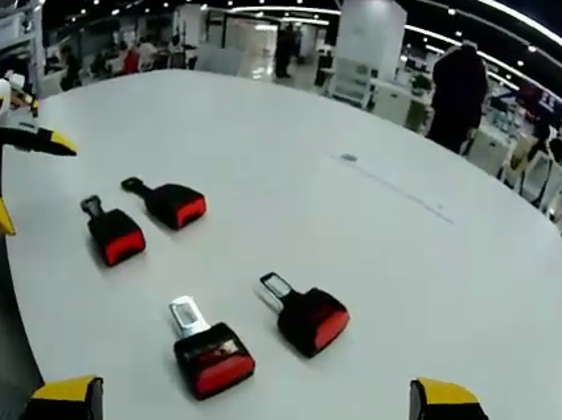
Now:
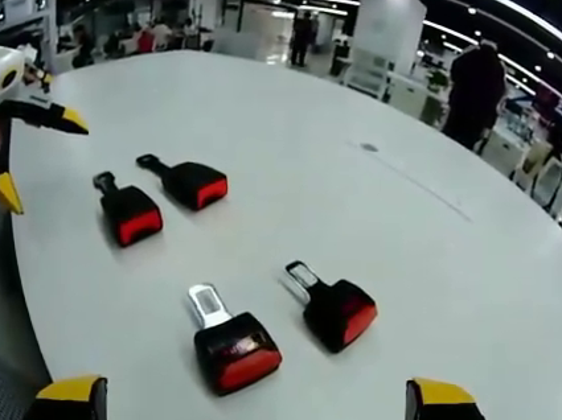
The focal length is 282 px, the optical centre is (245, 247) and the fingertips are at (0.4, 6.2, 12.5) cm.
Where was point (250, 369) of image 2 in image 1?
[226, 374]
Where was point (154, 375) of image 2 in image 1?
[139, 382]
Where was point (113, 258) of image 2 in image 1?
[100, 277]
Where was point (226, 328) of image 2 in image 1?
[202, 337]
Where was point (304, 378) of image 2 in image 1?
[280, 382]
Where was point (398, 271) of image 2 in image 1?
[374, 277]
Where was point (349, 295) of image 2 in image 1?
[321, 302]
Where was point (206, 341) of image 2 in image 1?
[184, 350]
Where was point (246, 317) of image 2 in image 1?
[221, 327]
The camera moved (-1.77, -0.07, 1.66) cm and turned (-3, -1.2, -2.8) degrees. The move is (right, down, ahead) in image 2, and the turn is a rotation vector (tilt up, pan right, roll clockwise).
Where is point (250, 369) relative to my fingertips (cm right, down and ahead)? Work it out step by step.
Same point in image 1: (226, 374)
Lens distortion: too large to triangulate
Estimated depth: about 17.6 cm
Right of the camera: about 0.4 cm
Down from the camera: about 8.2 cm
Offset = (right, down, depth) - fingertips = (0.4, 8.2, 17.6) - (0.4, 6.2, 12.5) = (0.0, 2.0, 5.1) cm
Would closing now pinch that exact spot? no
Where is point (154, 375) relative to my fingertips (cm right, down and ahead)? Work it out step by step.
Same point in image 1: (139, 382)
Lens distortion: too large to triangulate
Estimated depth: about 18.5 cm
Right of the camera: about -6.7 cm
Down from the camera: about 9.5 cm
Offset = (right, down, depth) - fingertips = (-6.7, 9.5, 18.5) - (0.4, 6.2, 12.5) = (-7.1, 3.3, 6.0) cm
Would closing now pinch that exact spot? no
